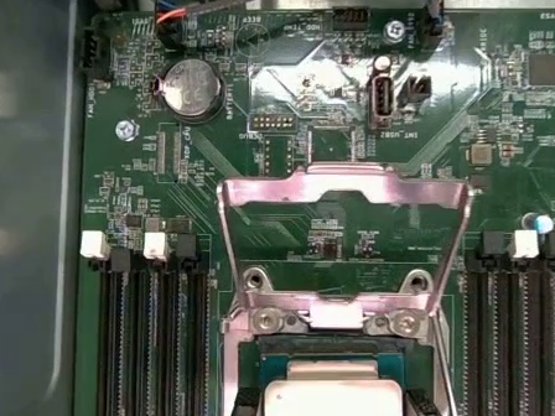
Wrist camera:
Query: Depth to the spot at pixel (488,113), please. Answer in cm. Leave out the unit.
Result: 16.6
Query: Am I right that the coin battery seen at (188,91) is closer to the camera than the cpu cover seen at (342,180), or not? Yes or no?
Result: no
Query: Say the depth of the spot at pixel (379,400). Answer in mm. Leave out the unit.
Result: 142
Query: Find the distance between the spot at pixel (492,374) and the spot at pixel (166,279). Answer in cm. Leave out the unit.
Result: 11.3
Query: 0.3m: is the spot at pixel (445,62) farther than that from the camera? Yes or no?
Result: no
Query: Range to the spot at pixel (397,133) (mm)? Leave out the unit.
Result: 168
